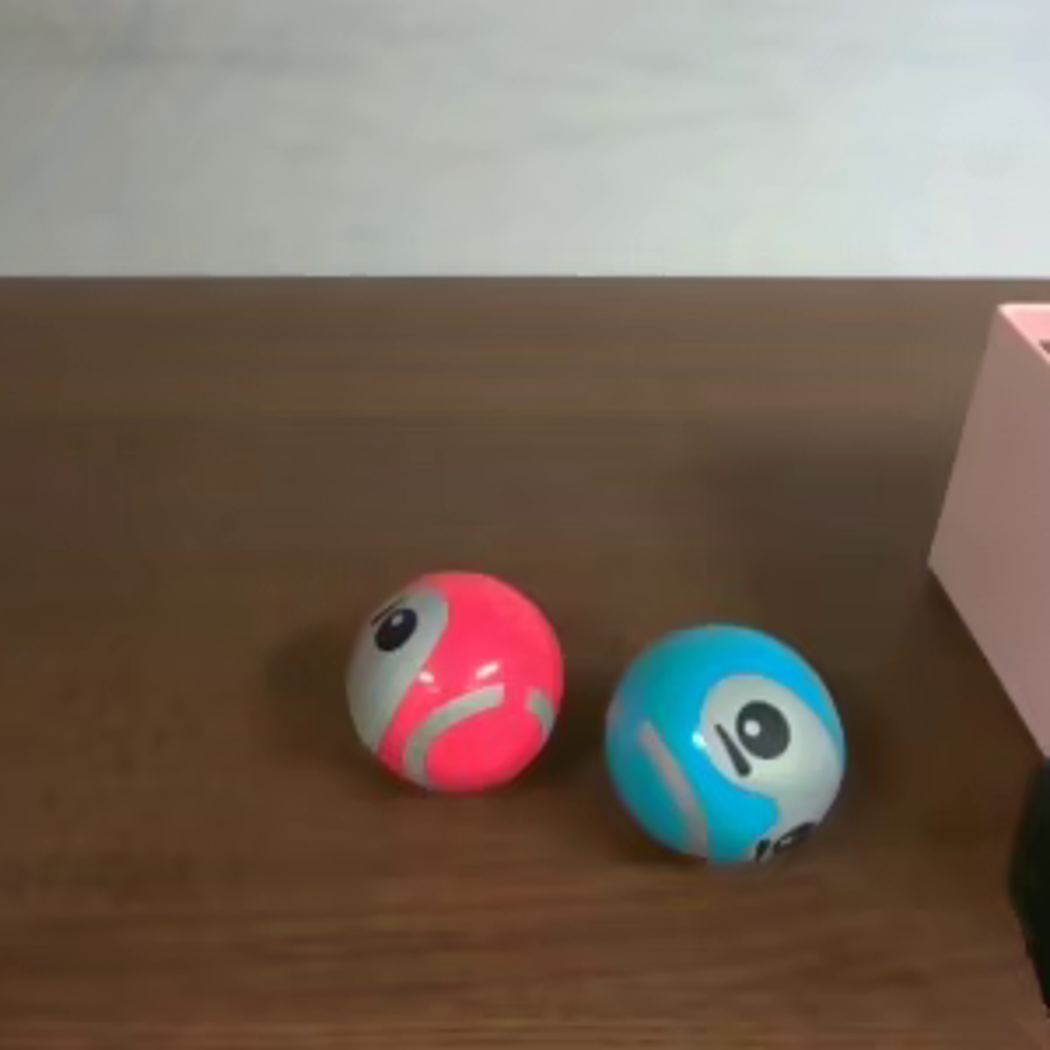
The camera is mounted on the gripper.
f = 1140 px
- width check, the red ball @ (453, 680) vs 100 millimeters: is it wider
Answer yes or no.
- No.
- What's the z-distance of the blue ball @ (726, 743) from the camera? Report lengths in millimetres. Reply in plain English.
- Approximately 266 millimeters.
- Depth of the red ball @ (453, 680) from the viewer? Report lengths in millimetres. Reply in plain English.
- Somewhere near 282 millimeters.
